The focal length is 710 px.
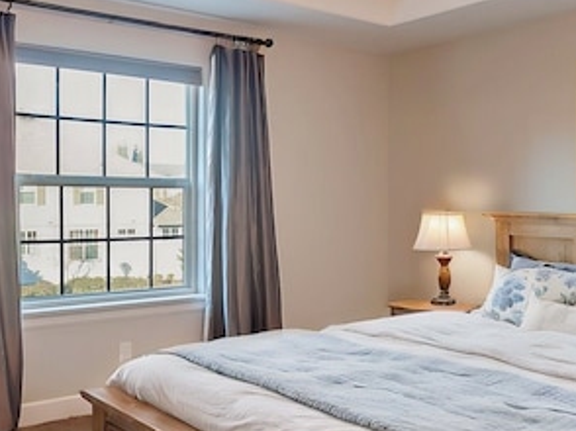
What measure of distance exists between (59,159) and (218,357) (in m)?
1.93

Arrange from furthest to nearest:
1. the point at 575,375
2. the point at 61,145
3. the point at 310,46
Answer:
1. the point at 310,46
2. the point at 61,145
3. the point at 575,375

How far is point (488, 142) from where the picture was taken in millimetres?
4792

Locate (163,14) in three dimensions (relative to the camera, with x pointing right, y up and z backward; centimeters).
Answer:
(-76, 123, -451)

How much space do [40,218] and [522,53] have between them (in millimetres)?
3157

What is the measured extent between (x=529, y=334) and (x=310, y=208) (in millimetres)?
2192

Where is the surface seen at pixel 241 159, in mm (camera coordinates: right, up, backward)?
(-289, 351, -4629)

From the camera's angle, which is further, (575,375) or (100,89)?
(100,89)

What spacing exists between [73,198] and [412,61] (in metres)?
2.67

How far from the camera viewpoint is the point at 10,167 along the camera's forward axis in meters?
3.89

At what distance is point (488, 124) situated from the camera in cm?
479

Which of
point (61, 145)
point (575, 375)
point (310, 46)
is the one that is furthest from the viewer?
point (310, 46)

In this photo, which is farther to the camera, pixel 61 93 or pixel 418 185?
pixel 418 185

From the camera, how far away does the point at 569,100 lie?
4300 millimetres

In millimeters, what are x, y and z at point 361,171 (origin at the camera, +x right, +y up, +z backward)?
(570, 330, -5451)

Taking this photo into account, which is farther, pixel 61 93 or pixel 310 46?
pixel 310 46

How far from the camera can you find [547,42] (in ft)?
14.5

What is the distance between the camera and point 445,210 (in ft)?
16.6

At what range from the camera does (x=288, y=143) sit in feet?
16.6

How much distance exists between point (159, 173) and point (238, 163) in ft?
1.68

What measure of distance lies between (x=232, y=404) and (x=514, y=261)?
7.96ft

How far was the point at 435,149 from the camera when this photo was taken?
5.19m

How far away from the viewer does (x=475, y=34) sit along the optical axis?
4.86 metres
